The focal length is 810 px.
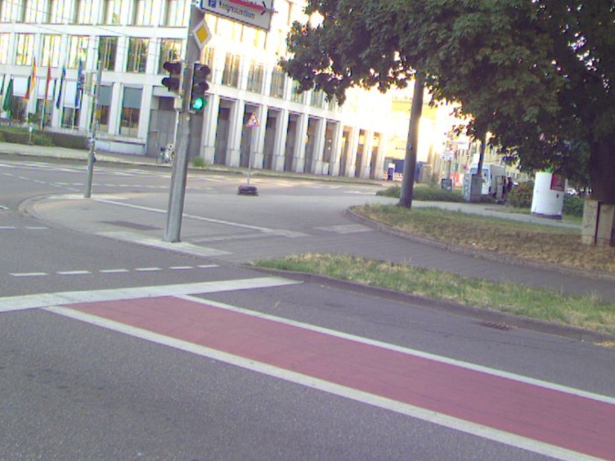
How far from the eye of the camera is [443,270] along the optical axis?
1468cm

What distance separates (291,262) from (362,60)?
23.6ft

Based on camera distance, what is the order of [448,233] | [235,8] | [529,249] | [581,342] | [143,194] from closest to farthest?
[581,342] < [235,8] < [529,249] < [448,233] < [143,194]

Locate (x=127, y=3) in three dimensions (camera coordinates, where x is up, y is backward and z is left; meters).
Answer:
(19.57, -71.50, 16.15)

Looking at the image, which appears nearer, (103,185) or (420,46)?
(420,46)

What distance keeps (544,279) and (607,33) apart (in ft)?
14.4

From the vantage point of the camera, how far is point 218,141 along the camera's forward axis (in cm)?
7383

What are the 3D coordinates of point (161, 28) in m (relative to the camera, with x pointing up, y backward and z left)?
(16.94, -69.27, 12.71)

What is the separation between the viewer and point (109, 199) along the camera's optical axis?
860 inches

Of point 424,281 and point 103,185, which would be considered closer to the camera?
point 424,281

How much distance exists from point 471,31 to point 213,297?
258 inches

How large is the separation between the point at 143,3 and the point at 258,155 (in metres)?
17.3

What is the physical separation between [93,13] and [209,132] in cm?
1572

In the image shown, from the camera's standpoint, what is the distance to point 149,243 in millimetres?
14452

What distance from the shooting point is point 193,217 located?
1910cm

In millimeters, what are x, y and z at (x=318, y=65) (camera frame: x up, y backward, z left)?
(3987, -20015, -270)

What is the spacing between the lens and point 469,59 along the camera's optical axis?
1426 cm

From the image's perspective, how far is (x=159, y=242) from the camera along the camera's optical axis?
14.7 metres

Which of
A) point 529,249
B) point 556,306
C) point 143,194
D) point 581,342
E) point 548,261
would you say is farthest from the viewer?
point 143,194

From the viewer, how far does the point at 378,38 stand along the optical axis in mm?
16348

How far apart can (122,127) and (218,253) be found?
60732 mm

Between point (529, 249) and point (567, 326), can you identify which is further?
point (529, 249)

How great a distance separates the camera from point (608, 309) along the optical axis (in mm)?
12010
